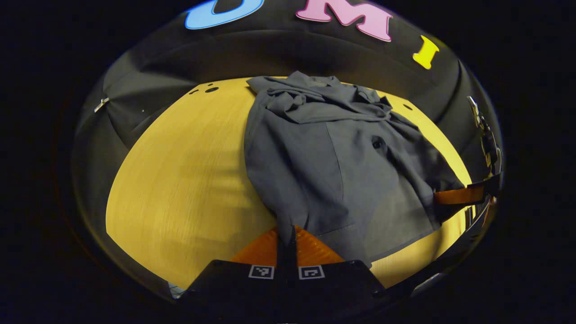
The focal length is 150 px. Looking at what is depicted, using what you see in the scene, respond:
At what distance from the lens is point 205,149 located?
0.746 ft

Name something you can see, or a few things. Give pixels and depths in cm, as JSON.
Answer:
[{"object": "wooden table", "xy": [180, 180], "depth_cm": 18.4}, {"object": "grey garment", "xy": [324, 157], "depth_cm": 21.5}]

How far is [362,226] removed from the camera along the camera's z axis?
0.145 metres

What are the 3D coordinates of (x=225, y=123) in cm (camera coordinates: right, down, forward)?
(-13.4, -10.3, 27.8)

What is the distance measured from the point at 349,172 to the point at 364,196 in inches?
1.81

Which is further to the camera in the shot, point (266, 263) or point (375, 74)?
point (375, 74)

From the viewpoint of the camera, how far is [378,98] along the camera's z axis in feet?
1.072

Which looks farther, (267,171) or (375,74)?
(375,74)

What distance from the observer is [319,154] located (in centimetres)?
22.0

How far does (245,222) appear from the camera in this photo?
0.502 ft

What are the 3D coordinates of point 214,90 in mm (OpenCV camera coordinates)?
(-278, -322, 424)

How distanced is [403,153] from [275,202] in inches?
9.85

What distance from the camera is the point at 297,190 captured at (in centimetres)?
17.5

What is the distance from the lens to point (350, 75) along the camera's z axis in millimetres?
441

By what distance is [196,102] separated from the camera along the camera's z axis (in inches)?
14.30

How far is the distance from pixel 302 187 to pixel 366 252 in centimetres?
12.8

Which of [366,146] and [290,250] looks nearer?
[290,250]

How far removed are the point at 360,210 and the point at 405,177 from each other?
11.7 cm
